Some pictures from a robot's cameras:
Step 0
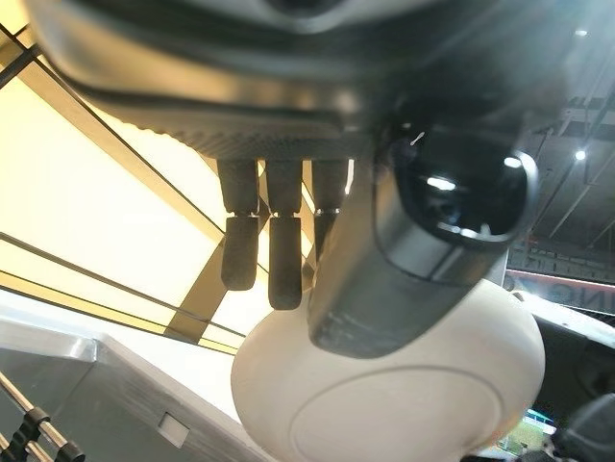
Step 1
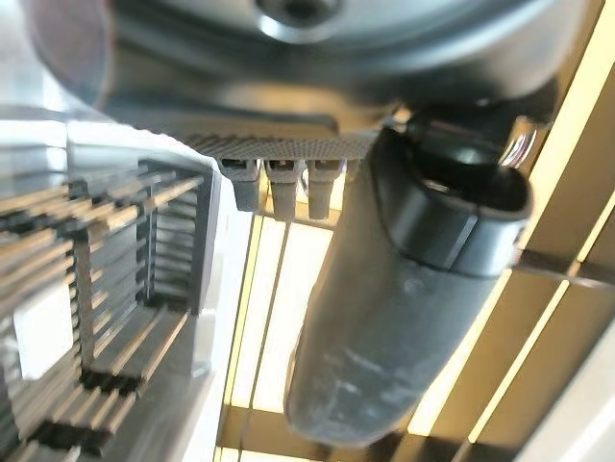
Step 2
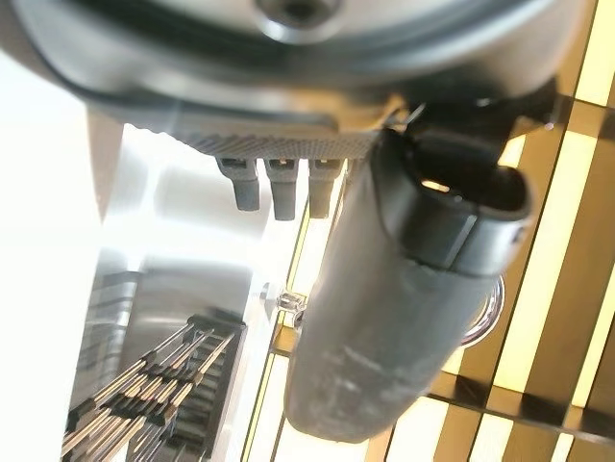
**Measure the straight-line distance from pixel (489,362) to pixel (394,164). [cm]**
69.6 cm

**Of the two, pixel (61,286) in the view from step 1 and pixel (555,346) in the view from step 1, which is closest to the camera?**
pixel (61,286) in the view from step 1

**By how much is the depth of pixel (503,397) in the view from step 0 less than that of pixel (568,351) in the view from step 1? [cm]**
52.8 cm

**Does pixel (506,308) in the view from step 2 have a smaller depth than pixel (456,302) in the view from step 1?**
no

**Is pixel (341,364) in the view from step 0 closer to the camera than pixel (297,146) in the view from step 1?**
no

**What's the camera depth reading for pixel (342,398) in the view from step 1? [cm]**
6.6 cm

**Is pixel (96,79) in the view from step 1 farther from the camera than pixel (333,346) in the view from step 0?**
no

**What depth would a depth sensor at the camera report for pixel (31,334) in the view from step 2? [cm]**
7.6 cm

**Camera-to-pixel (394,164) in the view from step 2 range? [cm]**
4.8 cm

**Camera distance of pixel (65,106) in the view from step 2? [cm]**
6.7 cm

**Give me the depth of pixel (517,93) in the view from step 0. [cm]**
4.8 cm

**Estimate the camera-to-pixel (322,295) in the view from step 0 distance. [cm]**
9.2 cm

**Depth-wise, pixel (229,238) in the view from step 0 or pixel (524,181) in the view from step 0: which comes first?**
pixel (524,181) in the view from step 0

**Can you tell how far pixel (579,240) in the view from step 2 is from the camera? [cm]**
64.9 cm

